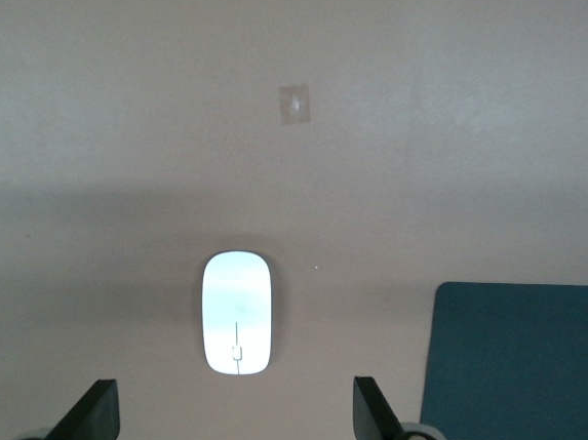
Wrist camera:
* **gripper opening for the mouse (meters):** 0.060
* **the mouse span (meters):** 0.111
